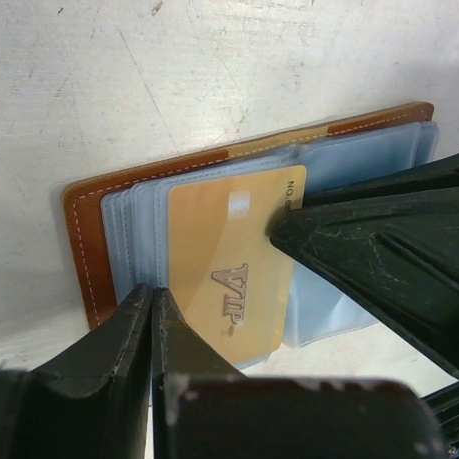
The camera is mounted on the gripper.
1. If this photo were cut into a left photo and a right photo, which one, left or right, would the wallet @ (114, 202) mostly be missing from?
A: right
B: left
A
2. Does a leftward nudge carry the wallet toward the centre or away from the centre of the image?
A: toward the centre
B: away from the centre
B
